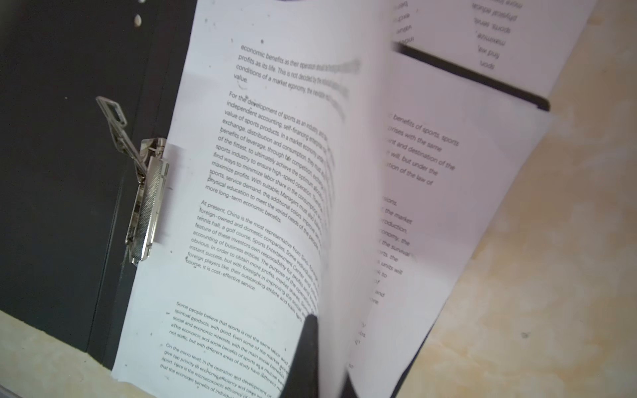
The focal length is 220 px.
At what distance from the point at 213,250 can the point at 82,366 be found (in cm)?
18.5

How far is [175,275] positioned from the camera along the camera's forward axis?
17.1 cm

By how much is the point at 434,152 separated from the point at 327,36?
92 millimetres

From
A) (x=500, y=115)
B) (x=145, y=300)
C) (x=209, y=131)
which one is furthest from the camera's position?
(x=145, y=300)

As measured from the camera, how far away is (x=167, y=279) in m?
0.172

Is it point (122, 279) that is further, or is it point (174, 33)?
point (122, 279)

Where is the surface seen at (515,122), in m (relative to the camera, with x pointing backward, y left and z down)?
(-0.127, -0.113, -0.041)

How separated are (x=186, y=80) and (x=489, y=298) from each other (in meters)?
0.242

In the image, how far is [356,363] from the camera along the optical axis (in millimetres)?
161

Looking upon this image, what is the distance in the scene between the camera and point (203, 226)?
0.162 meters

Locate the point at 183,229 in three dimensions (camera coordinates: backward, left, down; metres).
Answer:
(-0.164, 0.098, 0.020)

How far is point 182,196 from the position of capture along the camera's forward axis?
16.0 centimetres

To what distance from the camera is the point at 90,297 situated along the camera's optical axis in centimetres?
19.3

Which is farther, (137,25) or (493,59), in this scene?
(137,25)

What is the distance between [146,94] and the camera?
0.531ft

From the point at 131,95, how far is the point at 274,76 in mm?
111

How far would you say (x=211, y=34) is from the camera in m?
0.144

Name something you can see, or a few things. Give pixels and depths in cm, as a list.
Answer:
- metal clip [148, 199]: 14.8 cm
- top sheet [276, 173]: 15.1 cm
